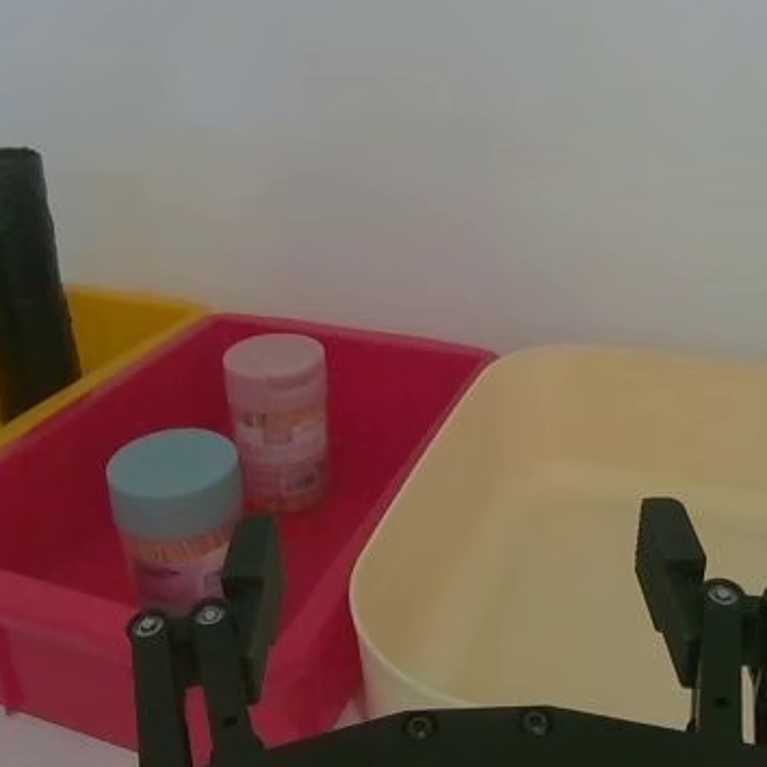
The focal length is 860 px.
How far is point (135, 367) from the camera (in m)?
0.429
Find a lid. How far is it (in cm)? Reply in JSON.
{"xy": [174, 479], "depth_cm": 31.1}
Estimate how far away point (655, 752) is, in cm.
10.9
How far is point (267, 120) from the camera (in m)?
0.506
